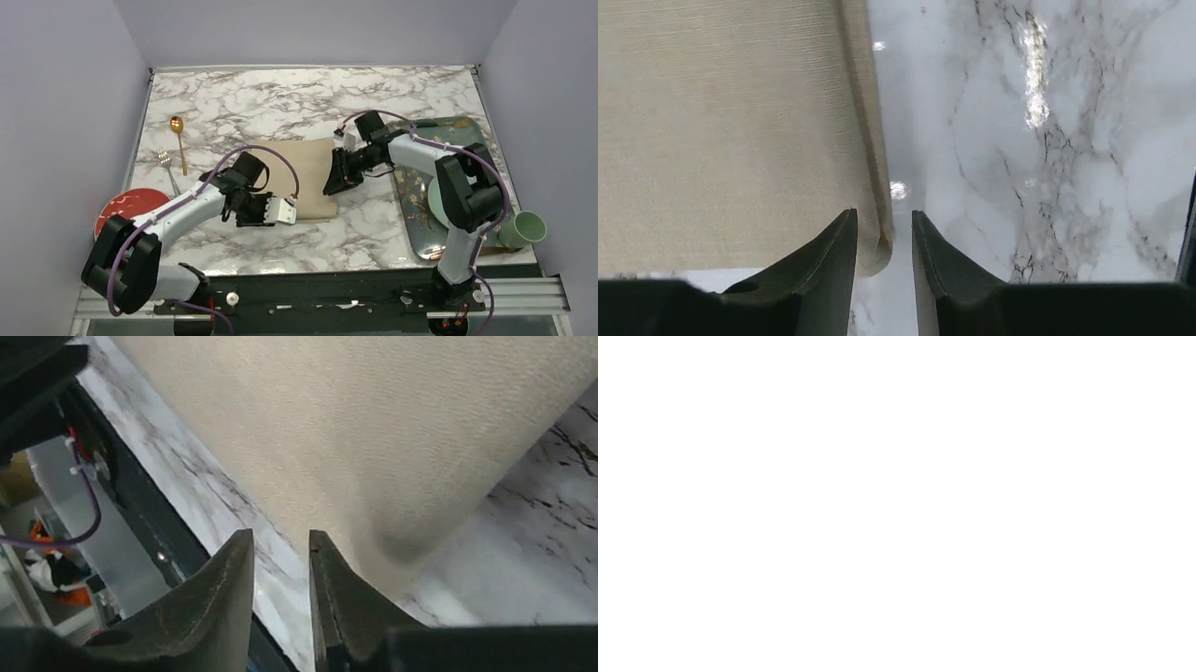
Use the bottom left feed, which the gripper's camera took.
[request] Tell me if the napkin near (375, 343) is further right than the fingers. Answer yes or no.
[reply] yes
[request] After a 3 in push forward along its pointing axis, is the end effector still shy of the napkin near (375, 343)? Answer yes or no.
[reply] no
